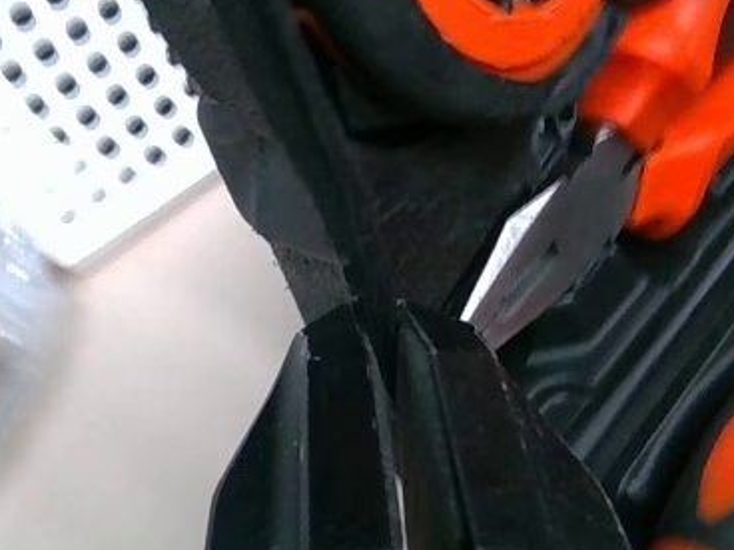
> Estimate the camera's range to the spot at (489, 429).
7.0 cm
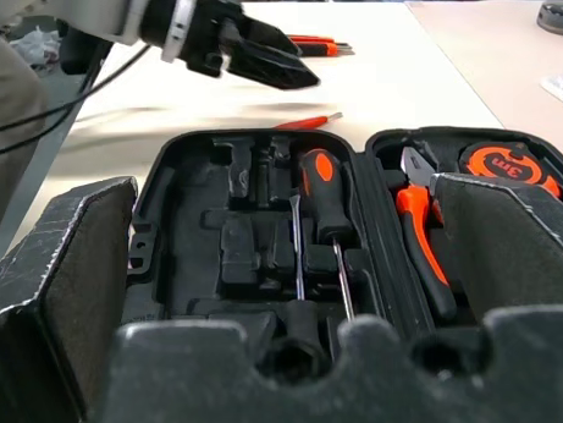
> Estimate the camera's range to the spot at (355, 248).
28.8 cm
